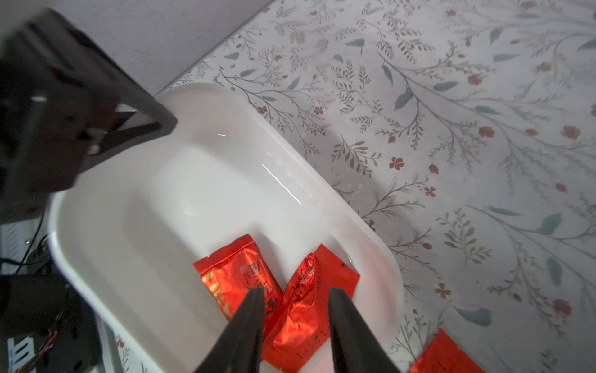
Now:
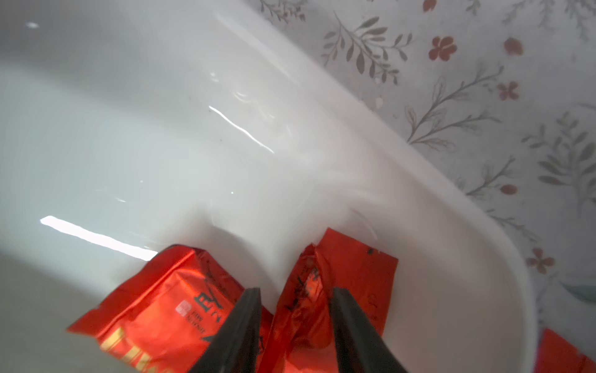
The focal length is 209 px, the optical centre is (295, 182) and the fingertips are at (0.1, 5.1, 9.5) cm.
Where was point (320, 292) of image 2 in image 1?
[312, 281]
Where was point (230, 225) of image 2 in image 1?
[269, 234]
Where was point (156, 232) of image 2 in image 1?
[231, 230]
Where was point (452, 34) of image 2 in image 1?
[402, 157]
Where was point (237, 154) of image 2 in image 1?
[277, 200]
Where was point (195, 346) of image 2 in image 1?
[243, 291]
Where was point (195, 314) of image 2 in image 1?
[247, 274]
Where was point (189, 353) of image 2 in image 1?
[240, 294]
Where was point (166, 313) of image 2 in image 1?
[235, 269]
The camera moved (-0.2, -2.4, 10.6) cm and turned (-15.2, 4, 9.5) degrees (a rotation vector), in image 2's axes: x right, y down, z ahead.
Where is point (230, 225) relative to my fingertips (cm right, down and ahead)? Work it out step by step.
In image 1: (269, 234)
Lens distortion: small, but non-square pixels can throw off triangulation
Depth ~ 14.1 cm
Right of the camera ~ -4.4 cm
Down from the camera ~ 2.7 cm
From the fingertips = (right, down, depth) - fingertips = (-4.4, 2.7, 14.1) - (0.1, 5.1, 9.5) = (-4.5, -2.4, 4.6) cm
Between the fingers? no
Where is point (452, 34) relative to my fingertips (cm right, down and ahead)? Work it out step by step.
In image 1: (402, 157)
Lens distortion: small
With the camera's turn undone = (402, 157) rotated by (15.2, -4, -9.5) degrees = (381, 82)
Disparity in x = 381 - 452 = -71 px
Pixels from centre = 381 - 295 = 86 px
Depth = (focal length * move right - pixels from centre * move ahead) / disparity = (209 * (-0.2) - 86 * 10.6) / (-71) = (-41.8 - 911.6) / (-71) = -953.4 / (-71) = 13.4 cm
Right of the camera ~ 10.1 cm
Down from the camera ~ -8.9 cm
From the fingertips = (right, down, depth) - fingertips = (10.1, -8.9, 13.4) - (0.1, 5.1, 9.5) = (10.0, -14.0, 3.9) cm
Between the fingers? no
